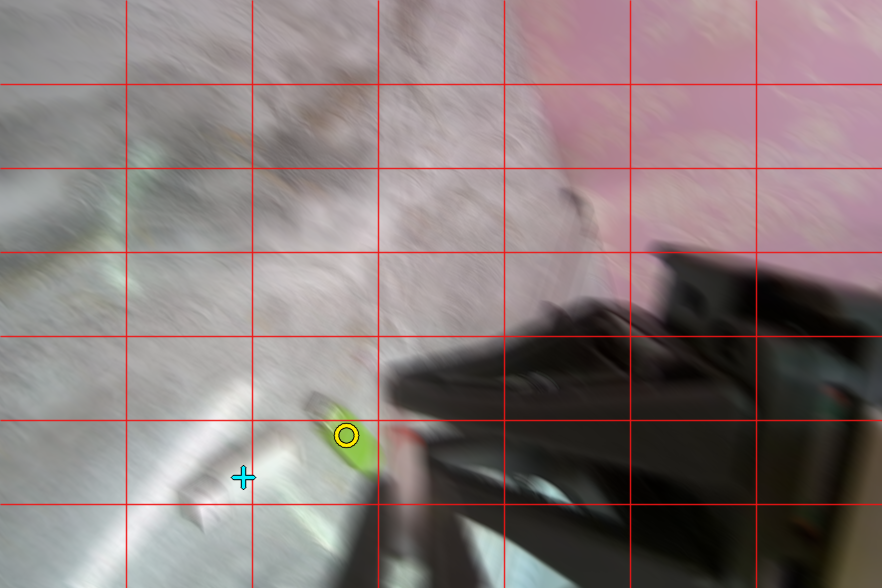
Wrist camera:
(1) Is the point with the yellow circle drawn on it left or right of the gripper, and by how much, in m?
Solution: Looks like 0.035 meters to the left.
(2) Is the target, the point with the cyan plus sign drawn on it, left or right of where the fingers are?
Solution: Easy: left.
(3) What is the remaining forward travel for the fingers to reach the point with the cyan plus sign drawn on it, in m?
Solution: Close to 0.074 meters.
